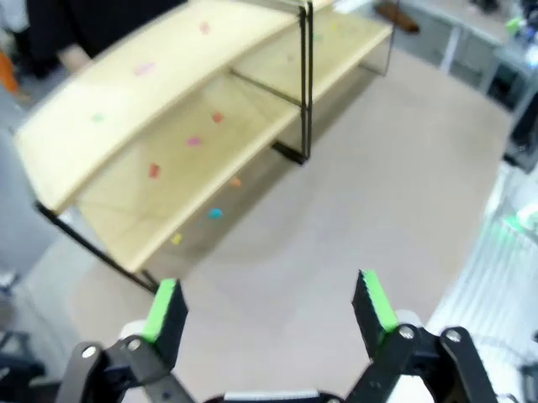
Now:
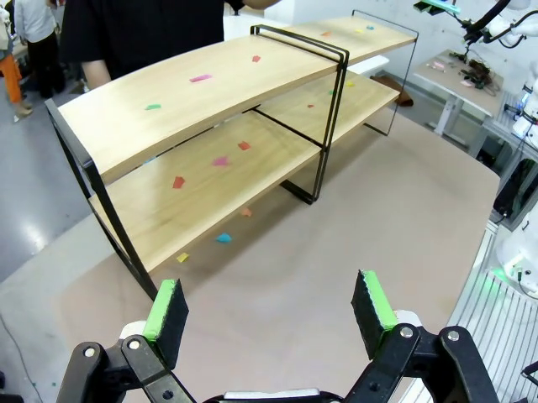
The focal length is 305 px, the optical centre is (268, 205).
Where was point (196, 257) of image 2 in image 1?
[190, 236]
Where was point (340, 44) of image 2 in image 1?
out of view
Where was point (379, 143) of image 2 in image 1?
[376, 86]
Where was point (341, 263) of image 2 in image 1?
[337, 227]
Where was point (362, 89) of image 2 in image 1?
[351, 29]
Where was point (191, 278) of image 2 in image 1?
[187, 258]
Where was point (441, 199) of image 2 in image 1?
[447, 144]
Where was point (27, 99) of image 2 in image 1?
[24, 85]
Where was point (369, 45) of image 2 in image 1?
out of view
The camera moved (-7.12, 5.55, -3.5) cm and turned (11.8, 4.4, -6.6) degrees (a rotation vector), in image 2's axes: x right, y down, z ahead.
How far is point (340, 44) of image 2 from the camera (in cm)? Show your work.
Same point in image 1: out of view, so can't triangulate
Depth by eye: about 52.3 cm
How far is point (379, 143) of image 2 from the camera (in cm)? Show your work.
Same point in image 1: (376, 86)
Lens distortion: too large to triangulate
Depth by eye: about 88.2 cm
